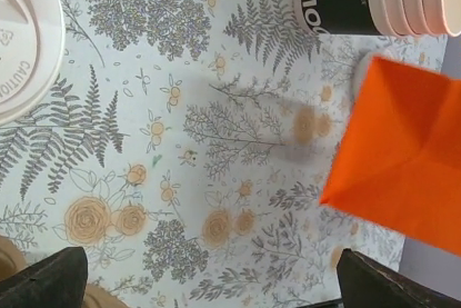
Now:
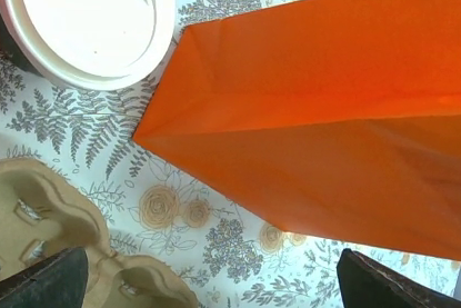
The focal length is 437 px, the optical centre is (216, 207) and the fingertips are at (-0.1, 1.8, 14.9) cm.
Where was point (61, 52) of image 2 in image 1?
out of view
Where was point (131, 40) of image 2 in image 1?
[10, 65]
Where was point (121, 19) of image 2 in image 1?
out of view
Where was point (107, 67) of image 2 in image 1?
out of view
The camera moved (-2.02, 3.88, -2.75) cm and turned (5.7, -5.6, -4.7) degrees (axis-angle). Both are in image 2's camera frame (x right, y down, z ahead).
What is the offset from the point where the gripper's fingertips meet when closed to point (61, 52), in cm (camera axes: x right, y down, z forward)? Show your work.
Same point in image 1: out of view, so can't triangulate
Estimated depth ≈ 20.2 cm
Right of the camera = (x − centre x) × depth ÷ focal length = (61 − 216) × 20.2 ÷ 437 = -7.2 cm
Down from the camera = (y − centre y) × depth ÷ focal length = (52 − 207) × 20.2 ÷ 437 = -7.2 cm
Offset = (right, down, depth) − fingertips = (-7.2, -7.2, 20.2) − (-0.1, 1.8, 14.9) = (-7.1, -9.0, 5.3) cm
Would closing now pinch that exact spot? no
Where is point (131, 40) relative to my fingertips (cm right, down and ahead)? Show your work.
Same point in image 1: (10, 65)
Lens distortion: small
Without the rotation = (10, 65) rotated by (-5.7, 5.6, 4.7) degrees = (74, 103)
Disparity in y = 103 − 40 = 63 px
Pixels from centre = 103 − 207 = -104 px
Depth = (focal length × move down − pixels from centre × move ahead) ÷ disparity = (437 × 3.88 − (-104) × (-2.75)) ÷ 63 = (1695.56 − 286) ÷ 63 = 1409.56 ÷ 63 = 22.4 cm
Right of the camera = (x − centre x) × depth ÷ focal length = (131 − 216) × 22.4 ÷ 437 = -4.4 cm
Down from the camera = (y − centre y) × depth ÷ focal length = (40 − 207) × 22.4 ÷ 437 = -8.6 cm
Offset = (right, down, depth) − fingertips = (-4.4, -8.6, 22.4) − (-0.1, 1.8, 14.9) = (-4.3, -10.4, 7.5) cm
Would closing now pinch that exact spot? no
